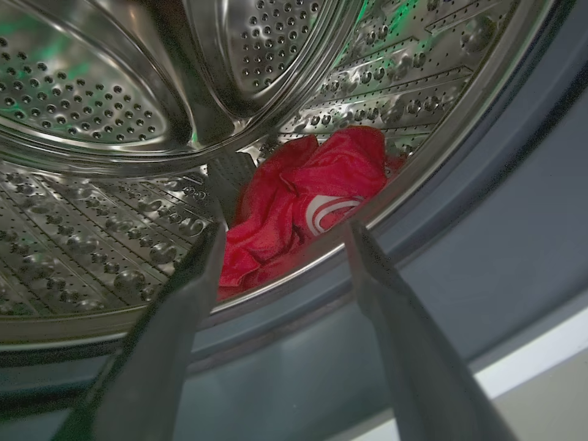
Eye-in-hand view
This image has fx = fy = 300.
Which of the spot at [266, 144] or the spot at [209, 416] is the shorter distance from the camera?
The spot at [209, 416]

Which of the spot at [214, 72] or the spot at [237, 329] is the shorter distance from the camera?
The spot at [237, 329]

Which of the spot at [481, 196] or the spot at [218, 370] is the shorter distance from the camera?
The spot at [481, 196]

What's the depth to the spot at [230, 114]? Give it in cm.
Roughly 43.1cm

Tell me how far it is between the spot at [237, 329] and the spot at [214, 72]. Give it in cm.
Roughly 34.4cm

